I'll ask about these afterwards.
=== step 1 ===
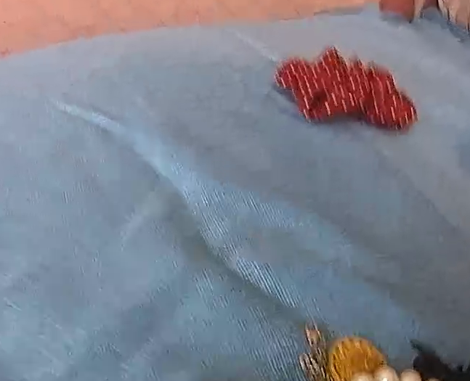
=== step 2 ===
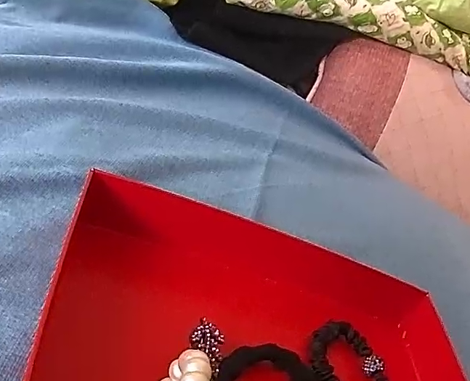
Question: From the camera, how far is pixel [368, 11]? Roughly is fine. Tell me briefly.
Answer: Pixel [368, 11] has a depth from the camera of 587 millimetres.

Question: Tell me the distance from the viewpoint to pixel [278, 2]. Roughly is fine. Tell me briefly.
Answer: Looking through the camera, pixel [278, 2] is about 599 millimetres away.

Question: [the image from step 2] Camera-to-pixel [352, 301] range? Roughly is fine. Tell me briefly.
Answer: The picture puts pixel [352, 301] at a depth of 282 millimetres.

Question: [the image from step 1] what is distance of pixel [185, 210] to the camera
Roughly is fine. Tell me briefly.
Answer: The depth of pixel [185, 210] is 214 millimetres.

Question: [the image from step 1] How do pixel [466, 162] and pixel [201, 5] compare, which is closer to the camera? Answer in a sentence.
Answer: For pixel [466, 162] versus pixel [201, 5], closer to the camera is pixel [466, 162].

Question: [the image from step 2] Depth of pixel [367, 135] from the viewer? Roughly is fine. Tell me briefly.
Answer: The camera depth at pixel [367, 135] is 639 millimetres.

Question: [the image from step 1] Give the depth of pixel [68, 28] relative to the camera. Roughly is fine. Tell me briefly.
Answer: Along the camera's viewing axis, pixel [68, 28] is 471 millimetres out.

